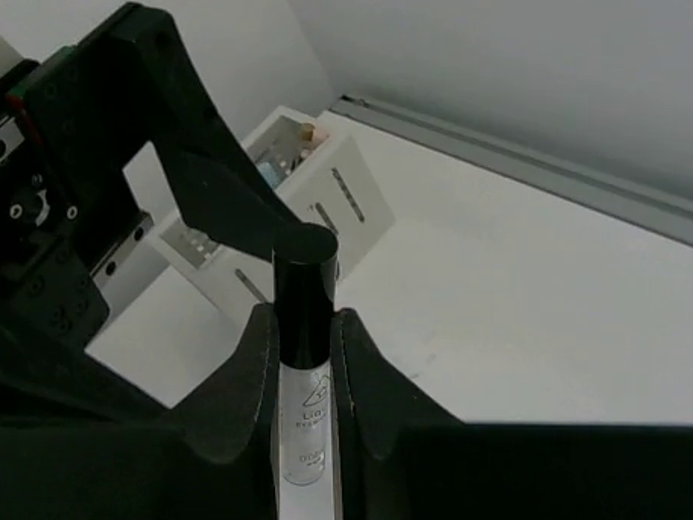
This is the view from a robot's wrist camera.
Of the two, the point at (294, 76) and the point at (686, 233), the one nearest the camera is the point at (686, 233).
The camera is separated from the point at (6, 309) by 162 millimeters.
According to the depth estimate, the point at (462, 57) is 624 millimeters from the camera.
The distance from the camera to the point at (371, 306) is 569 millimeters.
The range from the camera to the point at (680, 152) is 510 millimeters.
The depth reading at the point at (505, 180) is 598 millimeters.
